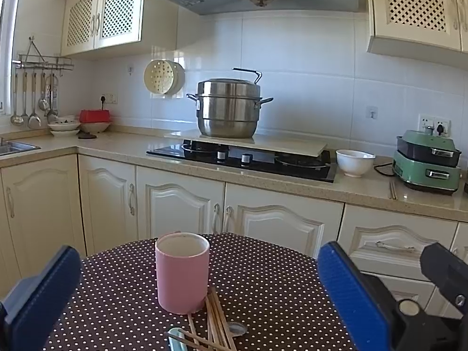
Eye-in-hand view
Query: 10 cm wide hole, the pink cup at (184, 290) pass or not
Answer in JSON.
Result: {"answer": true}
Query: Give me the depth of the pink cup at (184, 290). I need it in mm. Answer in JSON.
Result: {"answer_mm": 393}
